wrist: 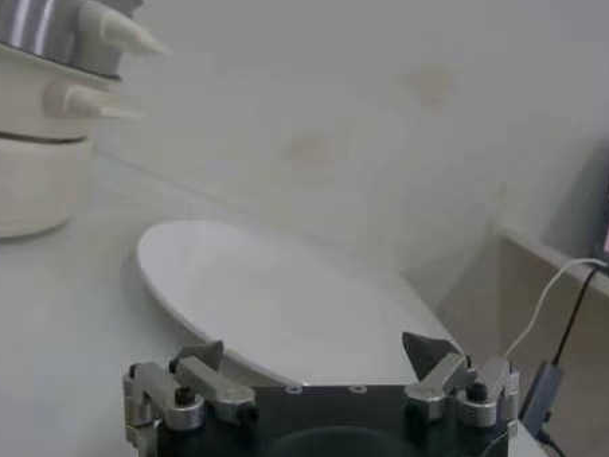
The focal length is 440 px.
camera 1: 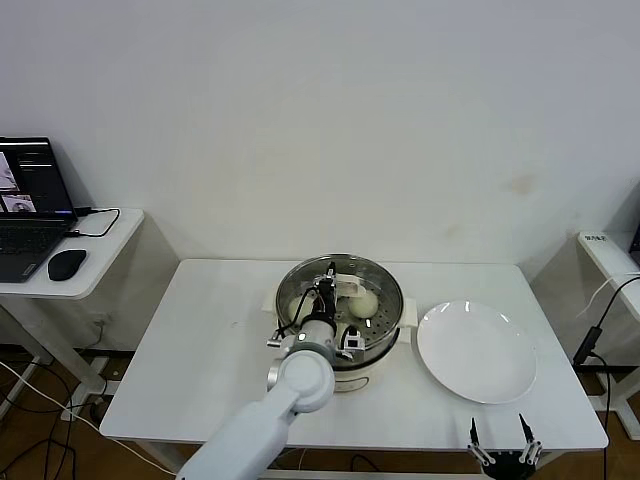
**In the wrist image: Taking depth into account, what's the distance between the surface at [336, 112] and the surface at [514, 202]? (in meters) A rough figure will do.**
0.37 metres.

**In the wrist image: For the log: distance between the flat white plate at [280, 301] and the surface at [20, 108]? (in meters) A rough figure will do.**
0.29 metres.

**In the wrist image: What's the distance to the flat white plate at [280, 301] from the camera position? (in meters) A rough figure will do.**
0.47 metres.

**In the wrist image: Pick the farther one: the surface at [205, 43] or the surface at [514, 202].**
The surface at [514, 202].

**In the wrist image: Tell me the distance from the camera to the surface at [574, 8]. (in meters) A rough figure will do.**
0.75 metres.

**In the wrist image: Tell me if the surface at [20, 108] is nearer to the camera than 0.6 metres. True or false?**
True.

